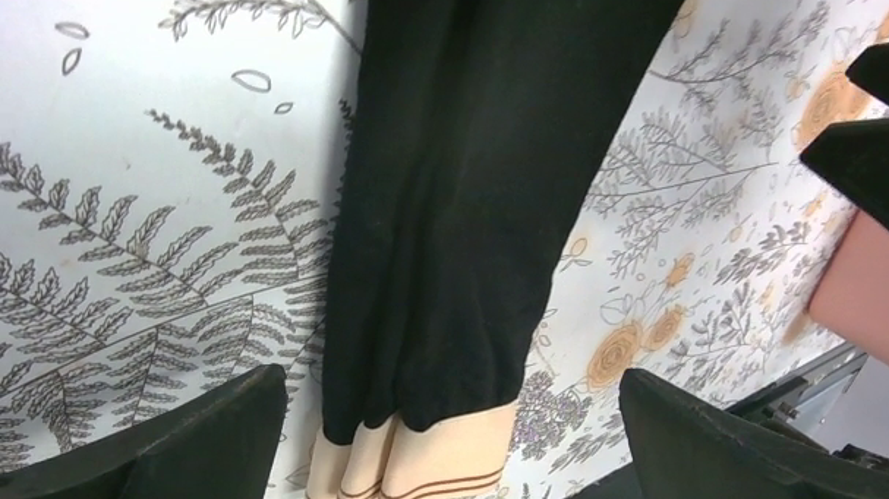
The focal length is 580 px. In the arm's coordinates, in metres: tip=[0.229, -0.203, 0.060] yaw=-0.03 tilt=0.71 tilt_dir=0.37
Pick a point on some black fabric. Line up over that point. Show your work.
Black fabric: pixel (506, 63)
Spot straight below the gripper: (408, 342)
Gap right in the image ≈ 0.030 m
Gap up in the image ≈ 0.071 m
Image right, in the arm's axes = (cos(yaw), sin(yaw)) = (cos(-0.03), sin(-0.03)) = (1.000, -0.030)
Image up, in the arm's axes = (-sin(yaw), cos(yaw)) = (0.030, 1.000)
Move = gap right × image right + gap up × image up = 0.030 × (1.000, -0.030) + 0.071 × (0.030, 1.000) = (0.032, 0.070) m
New position = tip + move = (0.229, -0.203) + (0.032, 0.070) = (0.261, -0.133) m
Distance to move = √(0.032² + 0.070²) = 0.077 m
Lined up already (within 0.02 m)? 0.077 ≥ 0.02, so no
